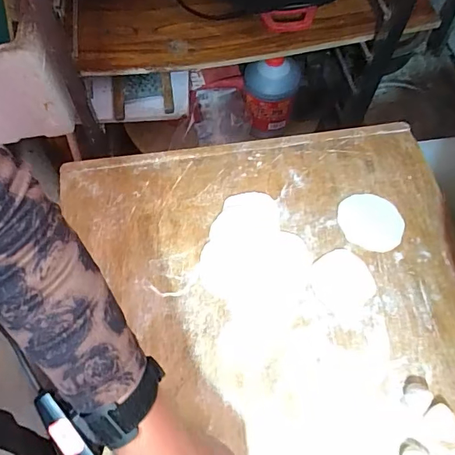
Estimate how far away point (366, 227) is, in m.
0.55
